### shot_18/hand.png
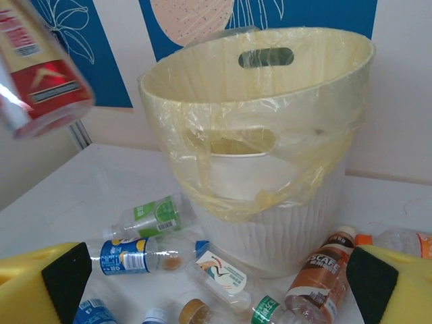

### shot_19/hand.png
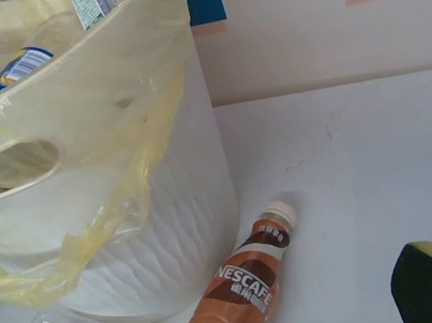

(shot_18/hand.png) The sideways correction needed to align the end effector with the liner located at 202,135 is 0.013 m to the left.
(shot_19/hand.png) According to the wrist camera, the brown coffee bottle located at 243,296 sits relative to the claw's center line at 0.209 m down.
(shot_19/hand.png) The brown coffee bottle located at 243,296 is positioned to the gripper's right.
